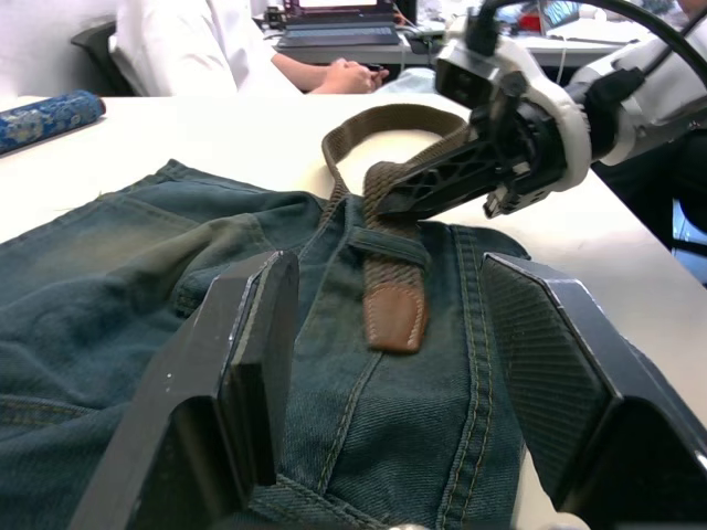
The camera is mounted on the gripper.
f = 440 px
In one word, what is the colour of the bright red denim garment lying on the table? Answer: Blue
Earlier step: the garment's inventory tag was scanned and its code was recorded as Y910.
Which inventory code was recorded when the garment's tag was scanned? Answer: The recorded inventory code was Y910.
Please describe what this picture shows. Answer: A robotic gripper holds a brown woven strap with a leather tip, which passes through a loop on a pair of blue denim trousers lying on a white table, while the dark jaws of another gripper appear in the foreground and people are partly visible in the background.
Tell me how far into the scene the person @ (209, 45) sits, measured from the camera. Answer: Looks like 79.7 cm.
